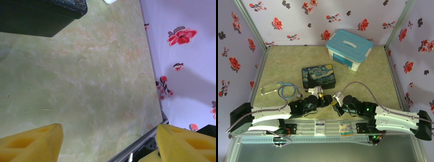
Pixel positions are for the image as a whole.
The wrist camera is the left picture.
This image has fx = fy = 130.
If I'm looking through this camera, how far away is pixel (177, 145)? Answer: 6.7 cm.
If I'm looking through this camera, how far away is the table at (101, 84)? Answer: 30.7 cm.
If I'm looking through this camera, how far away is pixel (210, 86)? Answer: 53.8 cm.
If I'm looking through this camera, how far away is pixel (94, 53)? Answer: 31.1 cm.
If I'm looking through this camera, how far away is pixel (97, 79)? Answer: 29.9 cm.
